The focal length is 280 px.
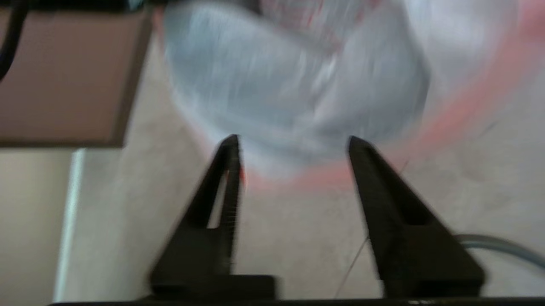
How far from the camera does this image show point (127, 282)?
2.308ft

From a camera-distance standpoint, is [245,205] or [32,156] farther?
[32,156]

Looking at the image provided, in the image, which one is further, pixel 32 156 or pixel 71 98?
pixel 32 156

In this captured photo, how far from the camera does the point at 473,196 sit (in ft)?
1.193

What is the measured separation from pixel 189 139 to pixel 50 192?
0.492 meters

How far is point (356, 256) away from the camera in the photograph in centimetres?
43.9

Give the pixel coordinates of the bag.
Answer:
[298, 85]

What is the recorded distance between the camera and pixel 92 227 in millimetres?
783

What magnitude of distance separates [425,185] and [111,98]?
0.669 metres

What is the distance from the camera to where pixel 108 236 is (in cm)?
74.4

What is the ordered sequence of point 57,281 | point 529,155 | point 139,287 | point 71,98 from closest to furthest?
point 529,155 → point 71,98 → point 139,287 → point 57,281

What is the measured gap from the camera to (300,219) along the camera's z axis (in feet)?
1.572

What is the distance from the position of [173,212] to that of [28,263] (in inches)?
21.46

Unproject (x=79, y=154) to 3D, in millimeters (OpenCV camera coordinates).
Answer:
(-561, 1, 782)

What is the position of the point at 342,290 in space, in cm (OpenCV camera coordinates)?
(11.3, 22.6, 45.1)

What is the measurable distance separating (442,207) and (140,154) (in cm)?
64.7

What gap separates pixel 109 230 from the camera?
2.440 feet

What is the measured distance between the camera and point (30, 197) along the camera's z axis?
738mm
